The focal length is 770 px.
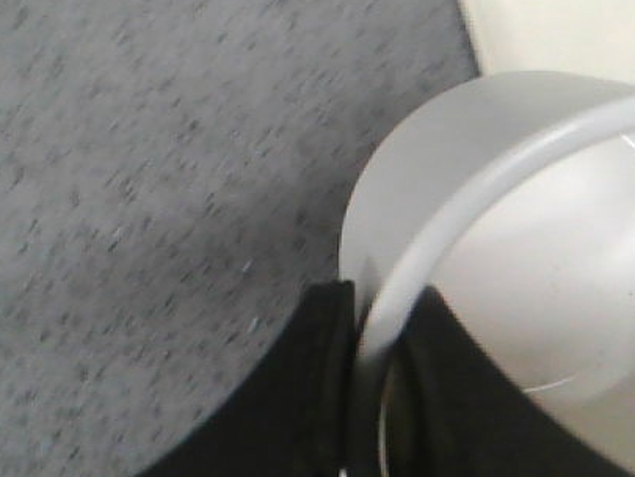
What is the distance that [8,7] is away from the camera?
12.86 inches

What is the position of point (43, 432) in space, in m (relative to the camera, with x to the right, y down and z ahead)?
(-0.101, 0.071, 0.304)

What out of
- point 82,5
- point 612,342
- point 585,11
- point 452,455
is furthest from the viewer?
point 82,5

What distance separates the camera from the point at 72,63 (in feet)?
1.052

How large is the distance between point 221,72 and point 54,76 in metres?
0.069

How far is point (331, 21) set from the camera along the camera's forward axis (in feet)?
1.024

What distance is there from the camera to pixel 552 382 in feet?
0.621

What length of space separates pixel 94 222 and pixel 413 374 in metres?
0.239

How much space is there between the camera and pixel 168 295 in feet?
1.002

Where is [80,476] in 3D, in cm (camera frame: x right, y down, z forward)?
(-8.6, 8.6, 30.0)

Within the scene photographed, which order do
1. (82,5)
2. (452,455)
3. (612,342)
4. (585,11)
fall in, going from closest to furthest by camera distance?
(452,455), (612,342), (585,11), (82,5)

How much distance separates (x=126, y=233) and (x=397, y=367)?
0.222 m

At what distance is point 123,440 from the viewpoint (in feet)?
0.985

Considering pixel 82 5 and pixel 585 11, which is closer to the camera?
pixel 585 11

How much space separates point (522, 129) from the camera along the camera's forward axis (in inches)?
3.85

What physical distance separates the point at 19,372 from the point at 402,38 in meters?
0.197

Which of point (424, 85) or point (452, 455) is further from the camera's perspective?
point (424, 85)

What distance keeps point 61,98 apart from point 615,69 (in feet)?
0.737

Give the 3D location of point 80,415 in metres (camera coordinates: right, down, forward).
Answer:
(-0.087, 0.065, 0.303)

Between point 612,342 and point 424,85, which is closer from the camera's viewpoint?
point 612,342

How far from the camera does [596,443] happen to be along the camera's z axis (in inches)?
6.97

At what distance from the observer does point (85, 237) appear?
0.311m

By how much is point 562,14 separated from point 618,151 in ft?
0.485
